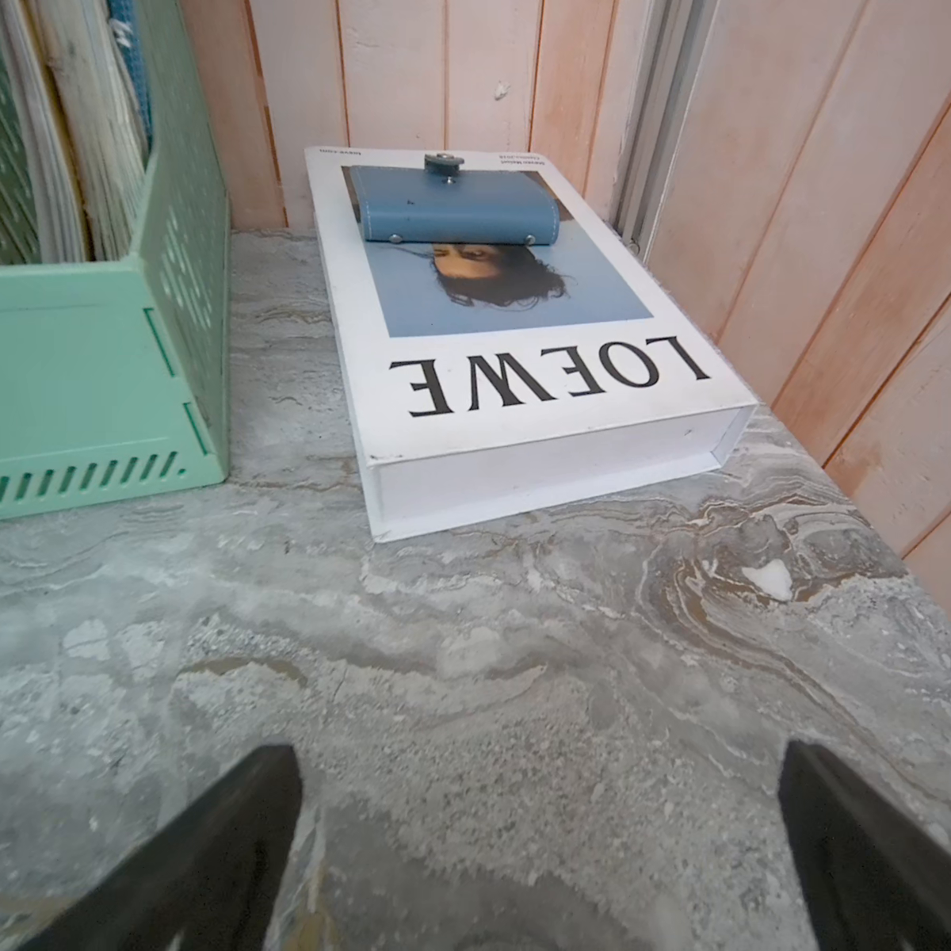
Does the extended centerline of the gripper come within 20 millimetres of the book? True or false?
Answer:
False.
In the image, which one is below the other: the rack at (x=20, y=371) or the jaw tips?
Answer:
The jaw tips.
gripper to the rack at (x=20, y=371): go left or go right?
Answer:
Left.
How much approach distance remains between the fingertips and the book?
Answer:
193 millimetres.
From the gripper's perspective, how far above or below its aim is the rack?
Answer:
Up 40 millimetres.
